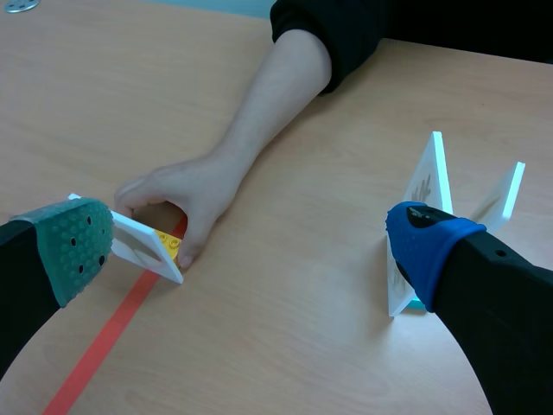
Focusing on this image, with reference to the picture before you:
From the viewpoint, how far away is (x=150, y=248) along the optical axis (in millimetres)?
296

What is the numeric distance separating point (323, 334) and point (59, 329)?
0.857 feet

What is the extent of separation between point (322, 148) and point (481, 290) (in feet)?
1.254

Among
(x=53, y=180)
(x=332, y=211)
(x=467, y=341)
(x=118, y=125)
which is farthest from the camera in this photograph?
(x=118, y=125)

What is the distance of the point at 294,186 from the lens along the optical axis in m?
0.413

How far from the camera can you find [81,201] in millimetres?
99

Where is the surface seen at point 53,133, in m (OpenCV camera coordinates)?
(-0.342, -0.108, 0.499)

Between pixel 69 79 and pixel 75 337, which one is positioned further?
pixel 69 79

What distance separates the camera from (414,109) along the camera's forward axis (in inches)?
18.71

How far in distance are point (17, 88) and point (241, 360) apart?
60.1 cm

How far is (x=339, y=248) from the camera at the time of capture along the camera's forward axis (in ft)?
1.191

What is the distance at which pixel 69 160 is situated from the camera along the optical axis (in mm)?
466

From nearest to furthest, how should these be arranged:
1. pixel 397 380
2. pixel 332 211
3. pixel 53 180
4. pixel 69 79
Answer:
pixel 397 380
pixel 332 211
pixel 53 180
pixel 69 79

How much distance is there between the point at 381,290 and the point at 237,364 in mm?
154

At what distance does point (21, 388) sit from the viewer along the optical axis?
30.4cm

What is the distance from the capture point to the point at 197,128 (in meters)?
0.482

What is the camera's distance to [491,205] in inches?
10.65

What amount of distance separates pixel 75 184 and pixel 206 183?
8.36 inches

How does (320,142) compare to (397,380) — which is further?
(320,142)

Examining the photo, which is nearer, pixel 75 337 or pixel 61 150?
pixel 75 337

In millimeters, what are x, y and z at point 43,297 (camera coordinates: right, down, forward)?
(-62, 24, 86)

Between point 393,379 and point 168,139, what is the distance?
399 mm

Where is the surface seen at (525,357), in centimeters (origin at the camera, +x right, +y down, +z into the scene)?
(4.6, 2.9, 6.3)
